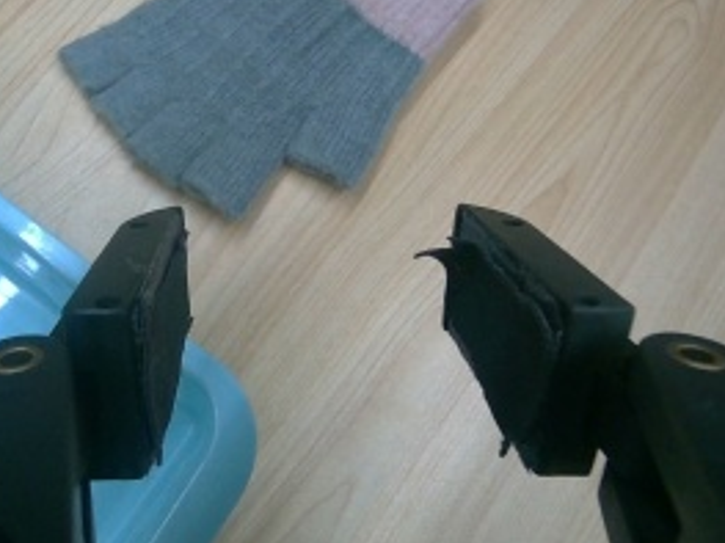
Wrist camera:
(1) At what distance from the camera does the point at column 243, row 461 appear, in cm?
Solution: 11.4 centimeters
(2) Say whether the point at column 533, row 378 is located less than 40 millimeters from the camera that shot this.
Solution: nope
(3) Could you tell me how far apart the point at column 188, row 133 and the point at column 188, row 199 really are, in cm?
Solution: 2.4 centimeters
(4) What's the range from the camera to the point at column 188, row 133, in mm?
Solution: 208 millimeters
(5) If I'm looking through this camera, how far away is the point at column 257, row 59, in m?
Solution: 0.218 meters
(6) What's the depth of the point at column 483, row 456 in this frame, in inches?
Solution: 8.3 inches
